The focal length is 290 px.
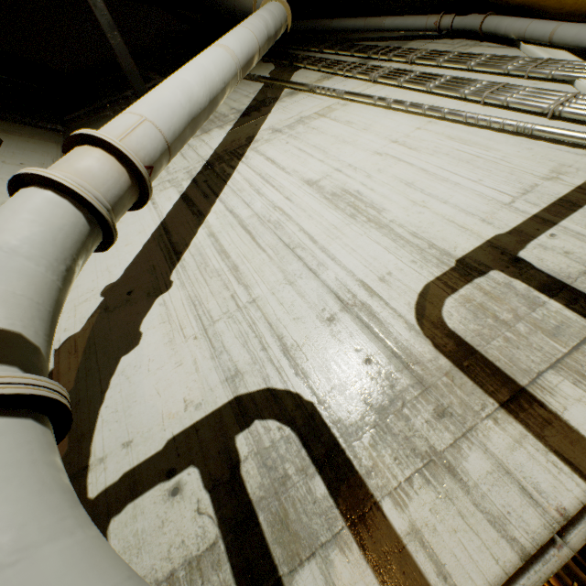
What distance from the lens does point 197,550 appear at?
58.9 inches

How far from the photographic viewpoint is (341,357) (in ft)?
6.59

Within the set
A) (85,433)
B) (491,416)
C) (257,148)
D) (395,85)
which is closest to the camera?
(491,416)

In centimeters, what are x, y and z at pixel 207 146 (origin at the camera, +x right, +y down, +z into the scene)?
(-147, -252, 503)

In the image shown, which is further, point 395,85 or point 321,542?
point 395,85

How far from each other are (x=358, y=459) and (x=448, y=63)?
613cm

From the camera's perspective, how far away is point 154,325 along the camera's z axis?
2.57m

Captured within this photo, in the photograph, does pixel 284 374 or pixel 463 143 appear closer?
pixel 284 374

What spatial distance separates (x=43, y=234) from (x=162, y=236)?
1882 millimetres

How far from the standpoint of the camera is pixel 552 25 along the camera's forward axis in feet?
13.9

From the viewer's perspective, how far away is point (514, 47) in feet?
16.4

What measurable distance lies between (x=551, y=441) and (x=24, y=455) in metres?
2.29

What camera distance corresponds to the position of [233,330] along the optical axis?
2357 mm

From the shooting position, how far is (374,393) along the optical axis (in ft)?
5.95

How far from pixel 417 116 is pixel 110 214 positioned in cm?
410

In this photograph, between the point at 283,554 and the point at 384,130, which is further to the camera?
the point at 384,130

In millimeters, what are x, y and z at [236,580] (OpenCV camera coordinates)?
(-268, 1365, 1394)

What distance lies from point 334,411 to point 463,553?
82 cm

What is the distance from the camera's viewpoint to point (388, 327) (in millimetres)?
2082

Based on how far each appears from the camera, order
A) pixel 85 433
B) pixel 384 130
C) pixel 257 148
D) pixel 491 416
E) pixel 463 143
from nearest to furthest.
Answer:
1. pixel 491 416
2. pixel 85 433
3. pixel 463 143
4. pixel 384 130
5. pixel 257 148

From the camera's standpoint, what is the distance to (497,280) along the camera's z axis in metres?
2.14

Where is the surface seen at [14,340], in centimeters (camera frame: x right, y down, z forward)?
(-121, 20, 127)

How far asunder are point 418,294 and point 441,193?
52.2 inches
